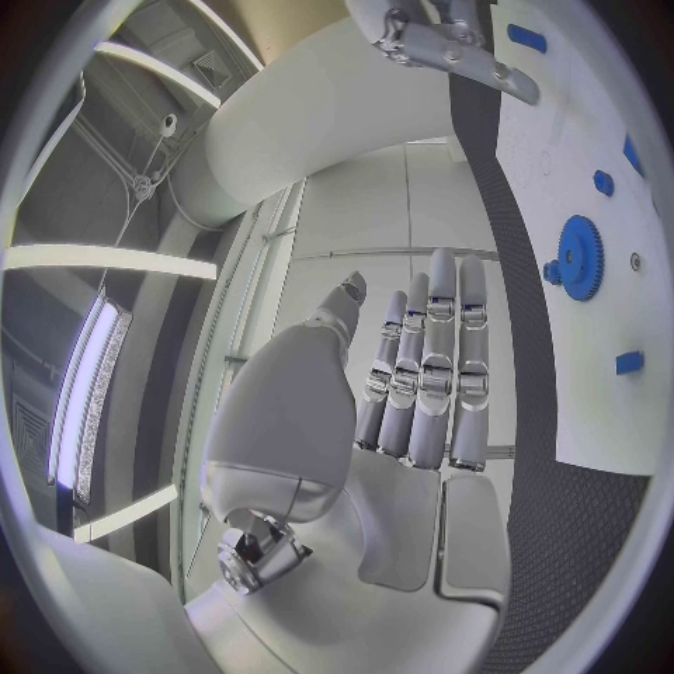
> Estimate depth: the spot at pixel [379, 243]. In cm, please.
100.7 cm.
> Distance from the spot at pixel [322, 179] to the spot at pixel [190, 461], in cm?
217.7 cm.
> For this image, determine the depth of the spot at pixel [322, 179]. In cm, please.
131.7 cm.
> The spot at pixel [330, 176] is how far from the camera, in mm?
1290 mm.
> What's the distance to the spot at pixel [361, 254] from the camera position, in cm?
103.5 cm.
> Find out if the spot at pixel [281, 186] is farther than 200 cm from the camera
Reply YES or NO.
NO.
